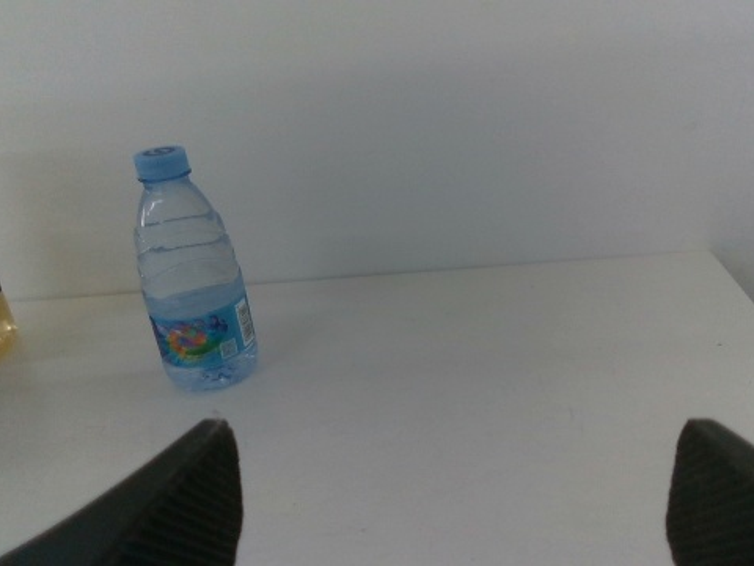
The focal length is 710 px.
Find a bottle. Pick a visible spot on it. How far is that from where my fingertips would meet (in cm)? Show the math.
Where the fingertips would meet: at (451, 478), depth ≈ 11.9 cm
Bottle: at (189, 268), depth ≈ 47.3 cm
Ahead = object depth - fingertip depth = 47.3 - 11.9 = 35.4 cm
Right of the fingertips ≈ -15.2 cm
Down from the fingertips ≈ -4.4 cm
Distance = √(ahead² + right² + down²) = √(35.4² + (-15.2)² + (-4.4)²) = 38.8 cm
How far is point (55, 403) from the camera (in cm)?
51.0
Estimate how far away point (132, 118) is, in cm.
60.5
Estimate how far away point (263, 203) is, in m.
0.635
